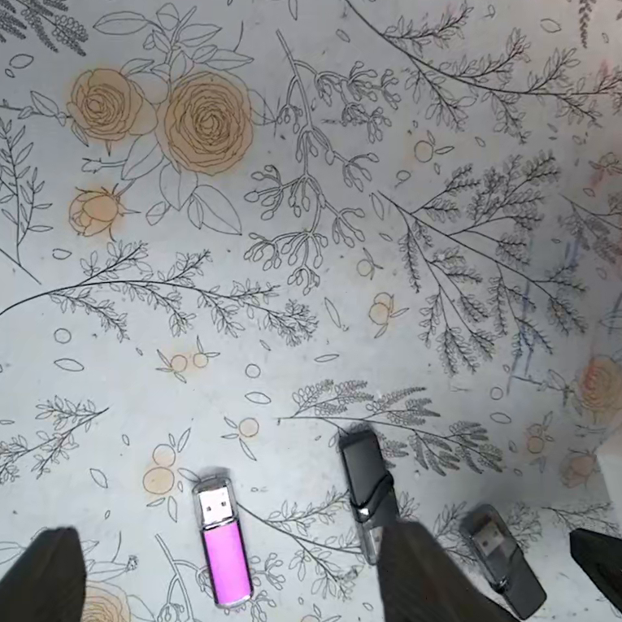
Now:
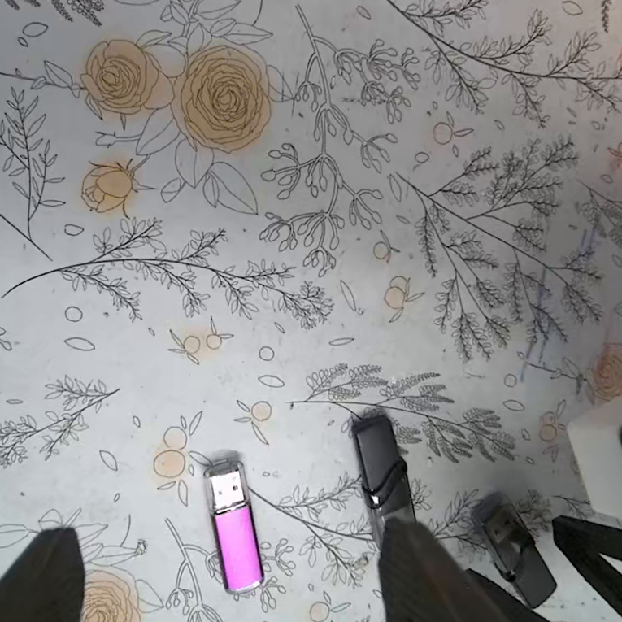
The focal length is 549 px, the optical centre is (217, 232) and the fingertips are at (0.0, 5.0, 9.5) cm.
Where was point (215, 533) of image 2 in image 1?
[204, 549]
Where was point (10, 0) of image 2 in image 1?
out of view
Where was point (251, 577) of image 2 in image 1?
[241, 591]
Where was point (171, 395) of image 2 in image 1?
[160, 413]
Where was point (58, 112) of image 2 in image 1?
[44, 140]
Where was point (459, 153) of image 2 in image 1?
[441, 170]
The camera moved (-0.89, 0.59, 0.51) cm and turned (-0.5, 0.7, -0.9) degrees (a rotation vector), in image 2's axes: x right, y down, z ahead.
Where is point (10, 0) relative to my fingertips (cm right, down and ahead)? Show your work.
Match in image 1: out of view, so can't triangulate
Depth by eye ≈ 19.7 cm
Right of the camera ≈ -7.5 cm
Down from the camera ≈ -7.8 cm
Offset = (right, down, depth) - fingertips = (-7.5, -7.8, 19.7) - (0.0, 5.0, 9.5) = (-7.5, -12.8, 10.2) cm
If I closed now, would that point be between the fingertips? no
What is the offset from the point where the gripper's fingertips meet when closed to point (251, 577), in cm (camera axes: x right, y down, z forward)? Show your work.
Match in image 1: (241, 591)
Lens distortion: small
Without the rotation = (241, 591) rotated by (0.5, -0.7, 0.9) degrees = (229, 584)
Disparity in x = 229 - 251 = -22 px
Pixels from centre = 229 - 217 = 12 px
Depth = (focal length × move right - pixels from centre × move ahead) / disparity = (549 × (-0.89) - 12 × 0.51) / (-22) = (-488.61 - 6.12) / (-22) = -494.73 / (-22) = 22.5 cm
Right of the camera ≈ 1.4 cm
Down from the camera ≈ 13.2 cm
Offset = (right, down, depth) - fingertips = (1.4, 13.2, 22.5) - (0.0, 5.0, 9.5) = (1.4, 8.2, 13.0) cm
If I closed now, would that point be between the fingertips? no
